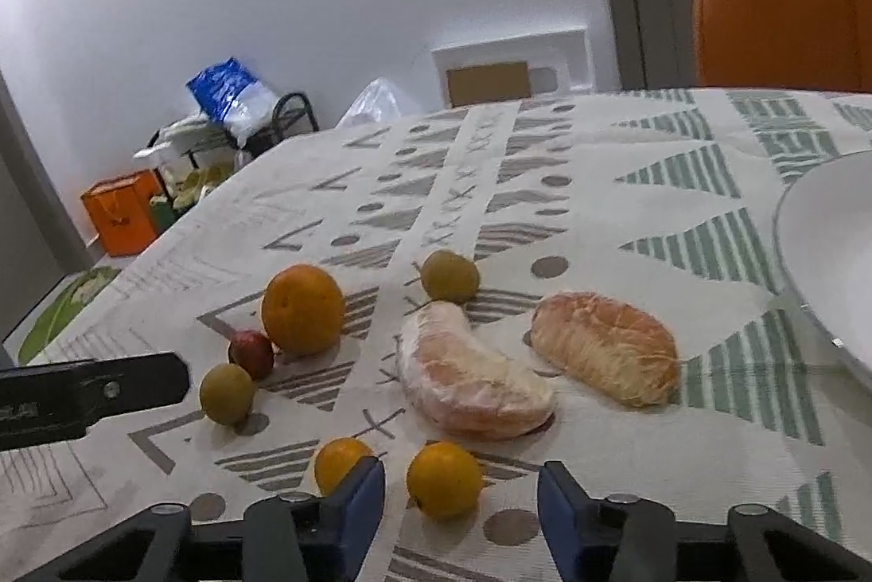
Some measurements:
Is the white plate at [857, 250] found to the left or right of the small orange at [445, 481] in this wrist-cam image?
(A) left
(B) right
(B)
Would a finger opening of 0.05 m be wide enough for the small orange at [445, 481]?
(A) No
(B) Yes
(B)
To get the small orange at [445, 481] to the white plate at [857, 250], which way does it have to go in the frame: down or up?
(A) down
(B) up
(B)
